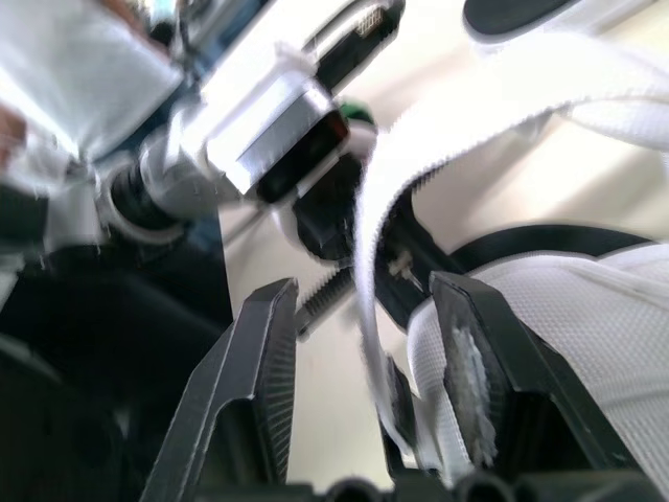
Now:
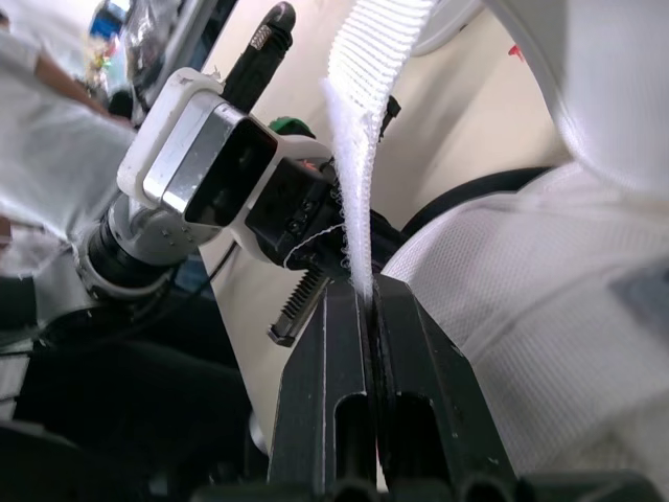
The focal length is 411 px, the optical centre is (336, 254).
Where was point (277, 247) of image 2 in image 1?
[322, 242]
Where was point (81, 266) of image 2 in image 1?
[101, 199]
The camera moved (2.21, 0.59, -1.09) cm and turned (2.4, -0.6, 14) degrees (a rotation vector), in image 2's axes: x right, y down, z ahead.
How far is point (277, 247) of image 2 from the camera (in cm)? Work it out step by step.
Same point in image 1: (322, 242)
Lens distortion: small
Without the rotation = (322, 242) rotated by (-2.4, 0.6, -14) degrees = (326, 262)
Parallax in x = 326 - 277 = 49 px
Pixels from centre = 326 - 336 = -10 px
Depth = (focal length * move right - pixels from centre * move ahead) / parallax = (411 * 2.21 - (-10) * (-1.09)) / 49 = (908.31 - 10.9) / 49 = 897.41 / 49 = 18.3 cm
